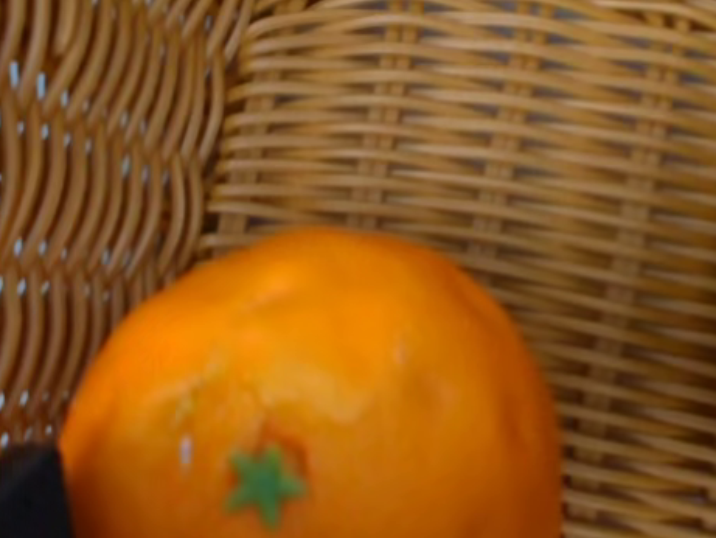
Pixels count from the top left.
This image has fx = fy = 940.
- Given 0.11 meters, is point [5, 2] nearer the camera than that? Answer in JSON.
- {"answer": false}
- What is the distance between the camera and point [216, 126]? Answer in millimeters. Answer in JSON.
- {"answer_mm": 201}
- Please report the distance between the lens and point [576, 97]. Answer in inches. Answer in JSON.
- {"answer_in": 8.1}
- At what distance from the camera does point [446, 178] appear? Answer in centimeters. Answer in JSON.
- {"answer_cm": 20.3}
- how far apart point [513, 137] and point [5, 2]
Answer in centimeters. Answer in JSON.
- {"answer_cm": 10.5}
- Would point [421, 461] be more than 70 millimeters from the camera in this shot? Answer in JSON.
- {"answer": true}
